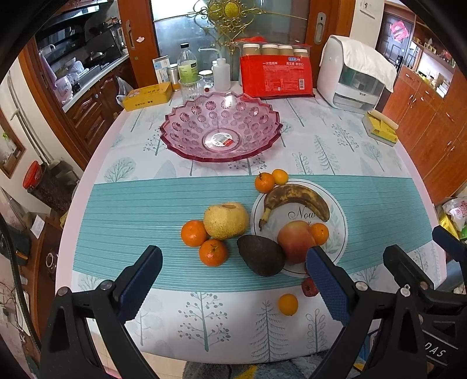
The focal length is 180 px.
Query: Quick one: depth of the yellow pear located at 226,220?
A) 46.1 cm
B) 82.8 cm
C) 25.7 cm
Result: C
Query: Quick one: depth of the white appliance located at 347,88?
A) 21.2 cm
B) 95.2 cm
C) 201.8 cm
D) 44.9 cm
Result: D
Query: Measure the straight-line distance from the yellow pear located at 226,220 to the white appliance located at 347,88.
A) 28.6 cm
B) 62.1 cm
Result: B
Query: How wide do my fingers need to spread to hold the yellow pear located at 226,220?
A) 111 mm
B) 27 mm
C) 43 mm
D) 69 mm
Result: D
